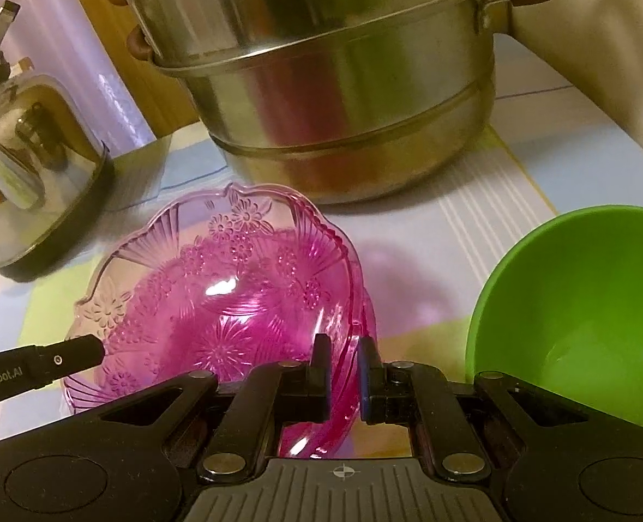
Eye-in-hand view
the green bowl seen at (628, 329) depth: 166mm
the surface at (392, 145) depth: 253mm
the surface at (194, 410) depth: 77mm
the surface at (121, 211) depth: 424mm
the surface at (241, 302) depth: 218mm
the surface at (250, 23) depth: 187mm
